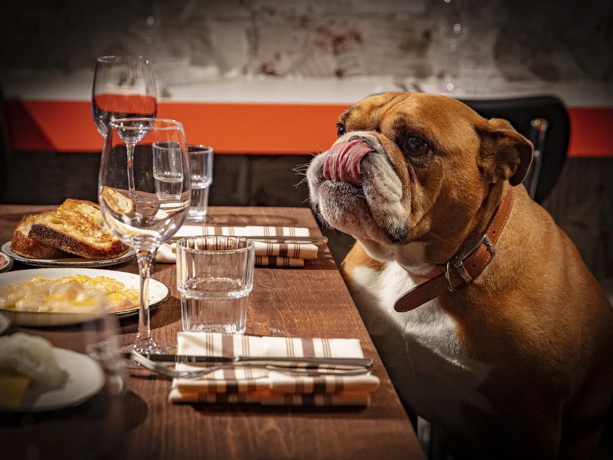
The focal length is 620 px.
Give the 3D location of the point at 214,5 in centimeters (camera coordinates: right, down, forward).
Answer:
(-45, -109, 305)

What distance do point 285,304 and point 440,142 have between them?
47 cm

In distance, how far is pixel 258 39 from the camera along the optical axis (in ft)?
10.2

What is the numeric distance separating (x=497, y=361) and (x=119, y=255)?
0.77 meters

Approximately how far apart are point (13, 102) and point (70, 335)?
282 centimetres

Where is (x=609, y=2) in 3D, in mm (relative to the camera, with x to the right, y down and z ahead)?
(1617, -1210, 3324)

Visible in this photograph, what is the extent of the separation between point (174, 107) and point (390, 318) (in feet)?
6.45

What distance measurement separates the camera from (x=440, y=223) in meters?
1.27

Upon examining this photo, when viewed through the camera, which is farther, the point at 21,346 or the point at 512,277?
the point at 512,277

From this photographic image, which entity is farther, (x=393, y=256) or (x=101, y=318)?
(x=393, y=256)

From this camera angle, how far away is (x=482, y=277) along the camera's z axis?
4.09ft

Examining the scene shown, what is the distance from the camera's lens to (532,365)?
1.22 metres

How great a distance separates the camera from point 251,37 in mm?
3110

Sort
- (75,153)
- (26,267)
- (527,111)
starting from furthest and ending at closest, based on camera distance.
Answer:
1. (75,153)
2. (527,111)
3. (26,267)

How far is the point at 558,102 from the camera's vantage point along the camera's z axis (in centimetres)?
204

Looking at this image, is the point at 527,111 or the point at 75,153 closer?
the point at 527,111

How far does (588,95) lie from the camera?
3334 millimetres

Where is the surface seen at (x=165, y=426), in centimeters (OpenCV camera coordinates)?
(-14, 20, 64)

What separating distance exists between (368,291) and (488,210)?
0.33m

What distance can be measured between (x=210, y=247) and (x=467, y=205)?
1.83 feet

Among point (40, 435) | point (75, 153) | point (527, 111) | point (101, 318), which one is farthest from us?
point (75, 153)

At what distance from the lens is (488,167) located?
1.26 meters

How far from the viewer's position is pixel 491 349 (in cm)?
123
